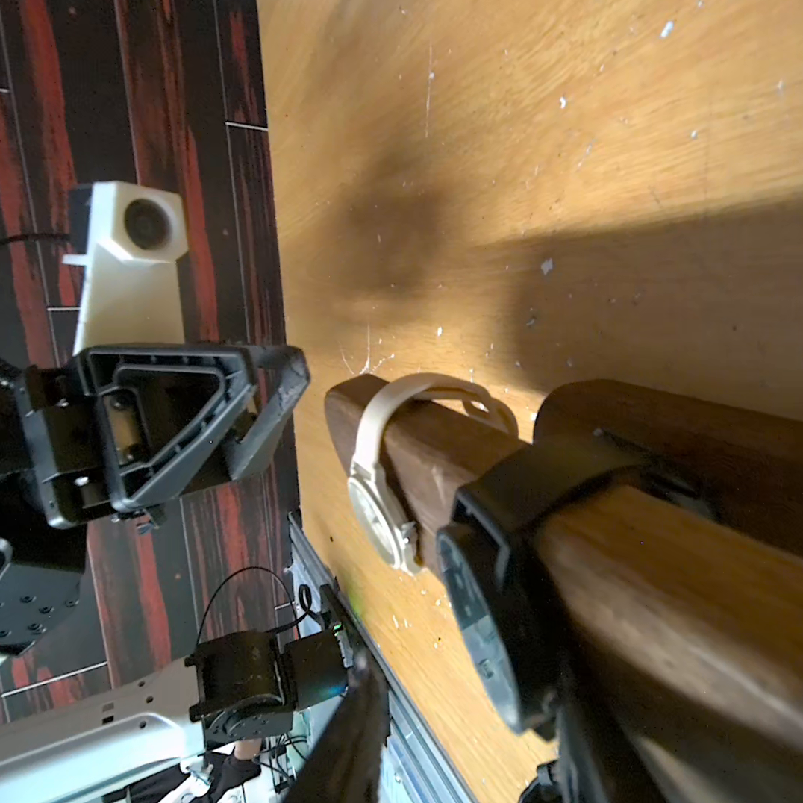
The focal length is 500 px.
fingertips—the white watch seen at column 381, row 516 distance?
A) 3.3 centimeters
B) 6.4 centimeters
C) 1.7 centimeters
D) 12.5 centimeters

B) 6.4 centimeters

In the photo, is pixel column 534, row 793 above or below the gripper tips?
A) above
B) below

B) below

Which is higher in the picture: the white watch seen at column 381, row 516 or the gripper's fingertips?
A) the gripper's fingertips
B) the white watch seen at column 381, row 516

B) the white watch seen at column 381, row 516

